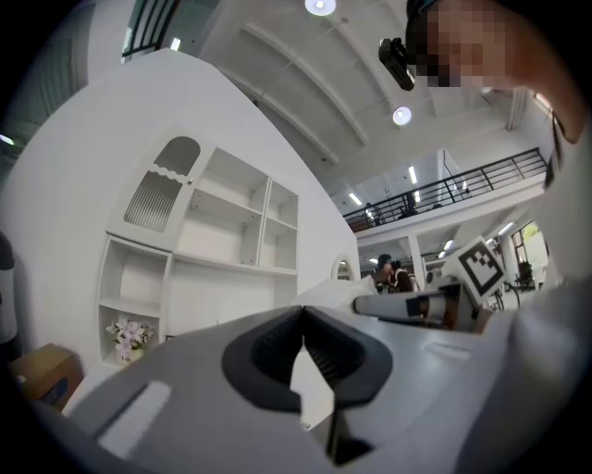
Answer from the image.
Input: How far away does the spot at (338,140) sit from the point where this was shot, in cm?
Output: Roughly 413.7 centimetres.
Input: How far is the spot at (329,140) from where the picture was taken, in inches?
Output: Maybe 164.6 inches.
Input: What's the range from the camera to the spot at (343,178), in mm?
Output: About 5155 millimetres.
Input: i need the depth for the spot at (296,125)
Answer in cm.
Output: About 375.4 centimetres from the camera.
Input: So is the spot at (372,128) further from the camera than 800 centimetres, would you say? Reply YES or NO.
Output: NO
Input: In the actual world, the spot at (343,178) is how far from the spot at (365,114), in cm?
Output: 243.4 centimetres or so.
